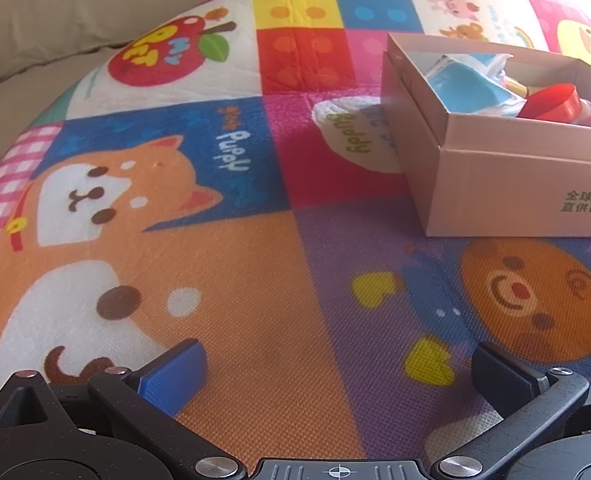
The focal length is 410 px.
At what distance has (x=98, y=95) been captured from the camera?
0.360m

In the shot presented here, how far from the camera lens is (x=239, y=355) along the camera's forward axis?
15.5 cm

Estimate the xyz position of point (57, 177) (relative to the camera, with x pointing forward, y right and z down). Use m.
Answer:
(0.274, -0.181, -0.047)

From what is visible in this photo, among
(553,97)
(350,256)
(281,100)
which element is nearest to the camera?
(350,256)

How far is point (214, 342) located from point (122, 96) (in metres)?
0.302

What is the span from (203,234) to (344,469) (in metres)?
0.171

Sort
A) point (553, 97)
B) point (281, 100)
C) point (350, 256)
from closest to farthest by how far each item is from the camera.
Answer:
point (350, 256)
point (553, 97)
point (281, 100)

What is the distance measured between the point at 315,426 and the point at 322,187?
0.150 m

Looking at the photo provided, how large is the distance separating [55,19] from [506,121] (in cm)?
129.3

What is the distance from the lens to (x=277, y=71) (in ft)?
1.271

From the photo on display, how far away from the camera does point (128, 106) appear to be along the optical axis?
14.11 inches

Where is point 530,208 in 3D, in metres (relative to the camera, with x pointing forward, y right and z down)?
(0.185, 0.118, -0.017)

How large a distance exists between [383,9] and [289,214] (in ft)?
1.145

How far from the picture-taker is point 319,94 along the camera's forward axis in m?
0.374

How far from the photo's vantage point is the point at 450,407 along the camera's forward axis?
13.0cm

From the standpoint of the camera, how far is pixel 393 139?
0.954 feet

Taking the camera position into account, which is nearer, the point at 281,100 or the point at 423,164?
the point at 423,164

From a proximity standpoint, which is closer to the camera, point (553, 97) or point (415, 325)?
point (415, 325)

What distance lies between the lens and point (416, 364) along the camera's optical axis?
14.6 cm

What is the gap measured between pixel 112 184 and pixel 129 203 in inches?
1.33

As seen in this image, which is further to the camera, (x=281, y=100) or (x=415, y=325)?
(x=281, y=100)

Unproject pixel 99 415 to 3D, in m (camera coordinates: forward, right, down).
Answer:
(0.086, -0.048, 0.042)

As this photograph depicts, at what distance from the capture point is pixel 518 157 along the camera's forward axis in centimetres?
16.8
